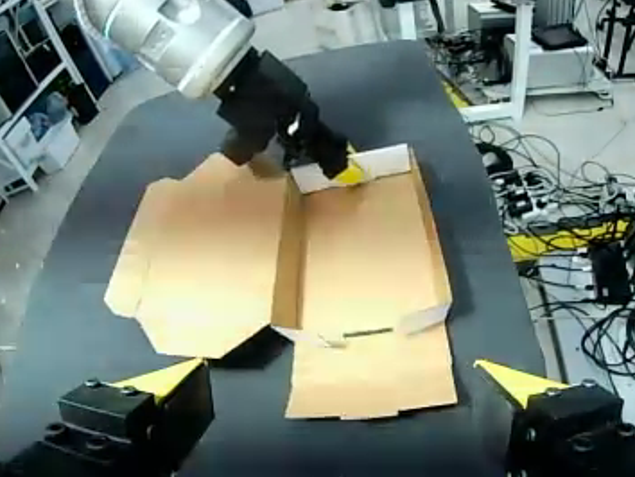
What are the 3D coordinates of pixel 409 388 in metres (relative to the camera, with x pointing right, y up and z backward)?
(0.074, -0.123, -0.287)

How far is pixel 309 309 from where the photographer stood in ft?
1.18

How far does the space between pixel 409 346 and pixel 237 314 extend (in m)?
0.15

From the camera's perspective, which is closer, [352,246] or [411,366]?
[411,366]

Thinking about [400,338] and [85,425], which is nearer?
[85,425]

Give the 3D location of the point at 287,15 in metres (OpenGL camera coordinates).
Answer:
(-0.316, 2.148, -3.198)

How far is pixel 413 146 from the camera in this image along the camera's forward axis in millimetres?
468

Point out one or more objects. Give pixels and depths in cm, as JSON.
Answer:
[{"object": "box", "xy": [365, 251], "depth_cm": 38.2}]

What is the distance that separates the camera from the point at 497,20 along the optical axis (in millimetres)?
1668

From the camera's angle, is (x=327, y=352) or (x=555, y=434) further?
(x=327, y=352)

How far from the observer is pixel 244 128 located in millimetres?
355

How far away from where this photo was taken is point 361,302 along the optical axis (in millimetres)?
350

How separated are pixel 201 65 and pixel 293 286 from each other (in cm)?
22.2

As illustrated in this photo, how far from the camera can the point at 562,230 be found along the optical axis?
1.09 metres

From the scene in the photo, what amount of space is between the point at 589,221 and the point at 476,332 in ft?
3.68

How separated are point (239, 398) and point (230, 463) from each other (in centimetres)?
6.2

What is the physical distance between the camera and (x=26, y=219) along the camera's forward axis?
2.20m

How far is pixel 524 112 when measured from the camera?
1579 mm
